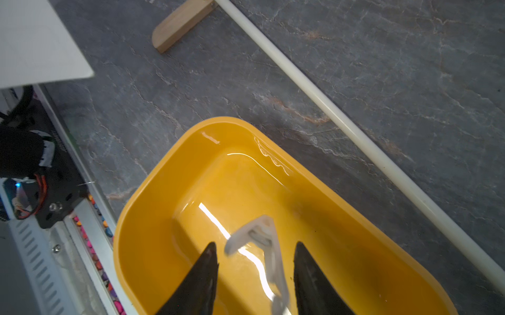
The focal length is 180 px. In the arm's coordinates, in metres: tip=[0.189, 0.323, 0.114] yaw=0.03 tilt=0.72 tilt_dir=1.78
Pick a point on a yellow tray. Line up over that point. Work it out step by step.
Yellow tray: pixel (169, 191)
Spot straight below the gripper: (269, 226)
Gap right in the picture: about -0.105 m
Gap up in the picture: about 0.034 m
Picture right, in the arm's axes = (cos(yaw), sin(yaw)) = (cos(0.03), sin(0.03)) = (1.000, 0.030)
Picture up, in the arm's axes = (-sin(yaw), cos(yaw)) = (-0.030, 1.000)
Move = gap right * picture right + gap up * picture up = -0.105 * (1.000, 0.030) + 0.034 * (-0.030, 1.000) = (-0.106, 0.031) m
Target = tip + move = (0.189, 0.323) + (-0.106, 0.031) = (0.083, 0.354) m
Length of the move = sqrt((-0.106)^2 + 0.031^2) = 0.110 m
Already lined up (within 0.02 m)? 0.110 >= 0.02, so no
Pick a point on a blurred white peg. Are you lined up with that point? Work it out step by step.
Blurred white peg: pixel (262, 245)
Spot straight below the gripper: (269, 226)
Gap right in the picture: about -0.008 m
Gap up in the picture: about -0.018 m
Picture right, in the arm's axes = (cos(yaw), sin(yaw)) = (cos(0.03), sin(0.03)) = (1.000, 0.030)
Picture up, in the arm's axes = (-sin(yaw), cos(yaw)) = (-0.030, 1.000)
Move = gap right * picture right + gap up * picture up = -0.008 * (1.000, 0.030) + (-0.018) * (-0.030, 1.000) = (-0.007, -0.018) m
Target = tip + move = (0.189, 0.323) + (-0.007, -0.018) = (0.182, 0.305) m
Length of the move = sqrt((-0.007)^2 + (-0.018)^2) = 0.019 m
Lined up (within 0.02 m)? 0.019 < 0.02, so yes
